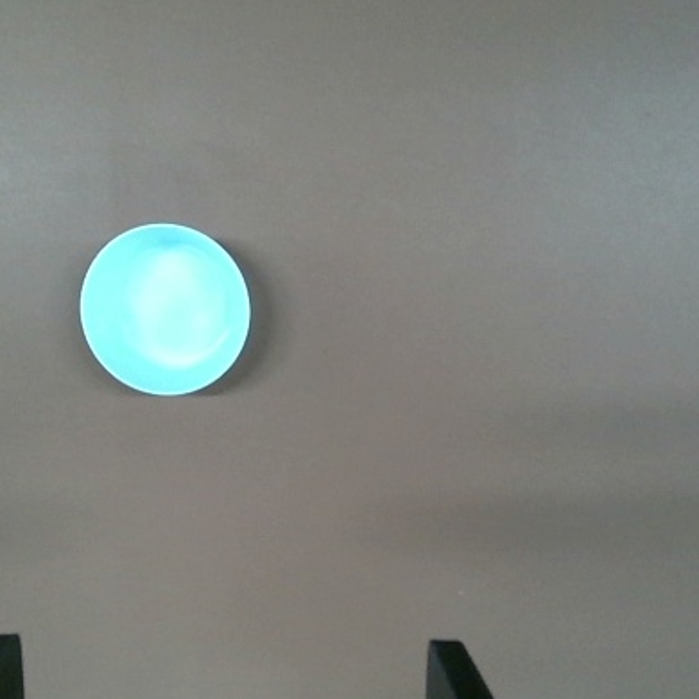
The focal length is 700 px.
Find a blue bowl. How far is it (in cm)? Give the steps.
Position in the image: (165, 309)
Edges: (103, 247), (226, 370)
Span in pixels = √((226 - 103)² + (370 - 247)²) = 174 px
Physical span ≈ 12.1 cm
Distance = focal length · physical span / span in pixels = 700 · 12.1 / 174 = 48.7 cm
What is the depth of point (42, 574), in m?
0.578
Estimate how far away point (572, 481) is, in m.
0.544
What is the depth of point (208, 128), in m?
0.500
